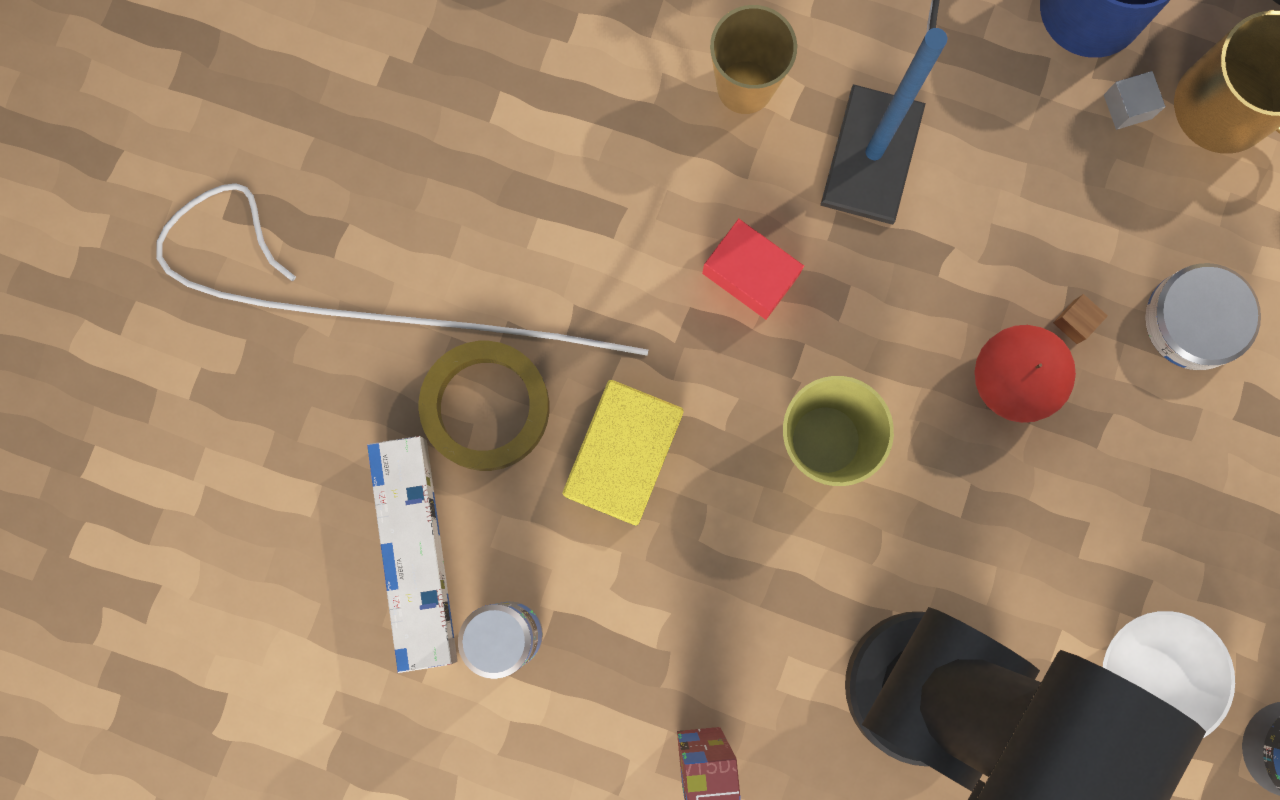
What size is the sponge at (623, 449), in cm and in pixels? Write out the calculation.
Actual span ≈ 10.1 cm
Endpoints: (599, 510), (646, 394)
Apparent span = √((646 − 599)² + (510 − 394)²) = 125 px
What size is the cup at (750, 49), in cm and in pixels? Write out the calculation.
Actual span ≈ 8.2 cm
Endpoints: (719, 97), (776, 12)
Apparent span = √((776 − 719)² + (97 − 12)²) = 102 px
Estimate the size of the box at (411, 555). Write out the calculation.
Actual span ≈ 18.2 cm
Endpoints: (396, 440), (427, 667)
Apparent span = √((427 − 396)² + (667 − 440)²) = 229 px
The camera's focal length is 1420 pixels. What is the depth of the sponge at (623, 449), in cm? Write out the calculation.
Depth = focal length × actual span ÷ apparent span = 1420 × 10.1 ÷ 125 = 114.7 cm
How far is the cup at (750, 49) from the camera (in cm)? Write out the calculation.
Depth = focal length × actual span ÷ apparent span = 1420 × 8.2 ÷ 102 = 114.2 cm
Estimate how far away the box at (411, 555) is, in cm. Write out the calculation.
Depth = focal length × actual span ÷ apparent span = 1420 × 18.2 ÷ 229 = 112.9 cm
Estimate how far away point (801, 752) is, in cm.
114.7
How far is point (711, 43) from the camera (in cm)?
112.4
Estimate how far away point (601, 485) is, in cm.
114.8
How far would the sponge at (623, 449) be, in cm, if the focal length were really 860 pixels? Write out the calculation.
Depth = focal length × actual span ÷ apparent span = 860 × 10.1 ÷ 125 = 69.5 cm
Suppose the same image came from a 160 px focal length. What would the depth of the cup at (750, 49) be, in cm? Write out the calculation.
Depth = focal length × actual span ÷ apparent span = 160 × 8.2 ÷ 102 = 12.9 cm
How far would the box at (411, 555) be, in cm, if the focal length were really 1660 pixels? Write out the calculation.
Depth = focal length × actual span ÷ apparent span = 1660 × 18.2 ÷ 229 = 131.9 cm
